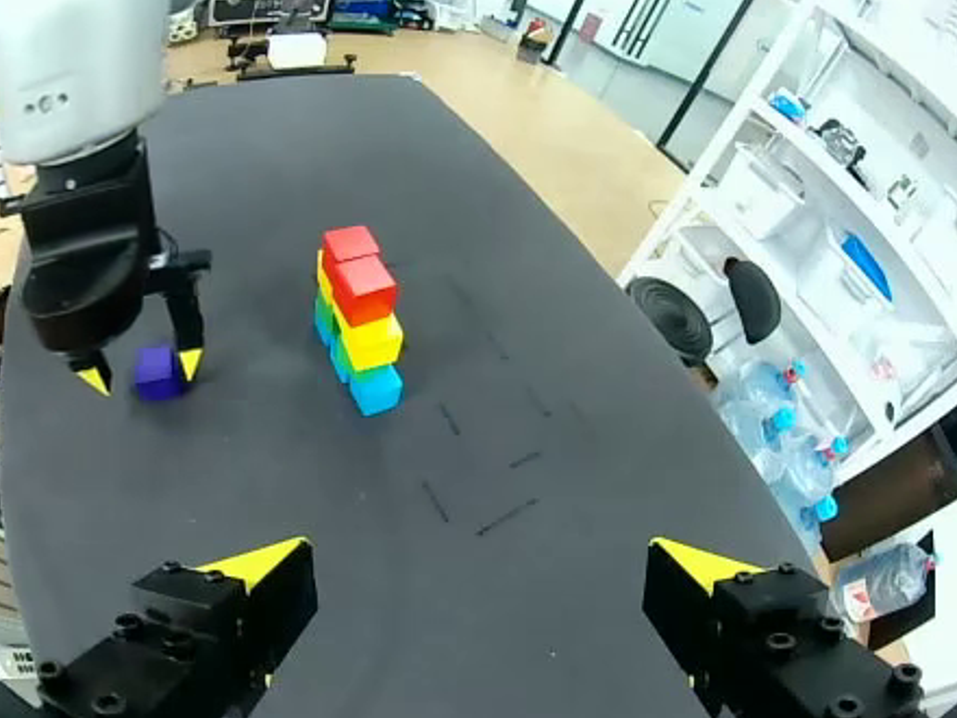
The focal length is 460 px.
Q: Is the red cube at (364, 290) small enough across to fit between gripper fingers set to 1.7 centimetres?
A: no
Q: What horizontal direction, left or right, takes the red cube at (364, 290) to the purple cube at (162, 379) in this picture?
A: left
